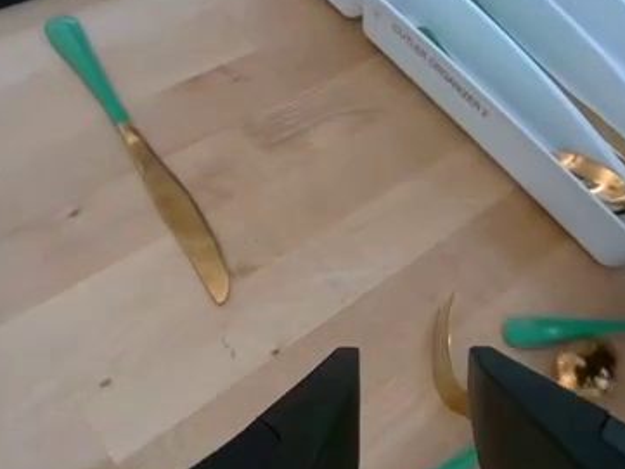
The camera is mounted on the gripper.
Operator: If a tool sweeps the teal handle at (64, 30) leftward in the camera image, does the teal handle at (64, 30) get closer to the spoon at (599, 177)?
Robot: No
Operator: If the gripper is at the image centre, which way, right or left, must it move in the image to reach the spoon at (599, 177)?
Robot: Right
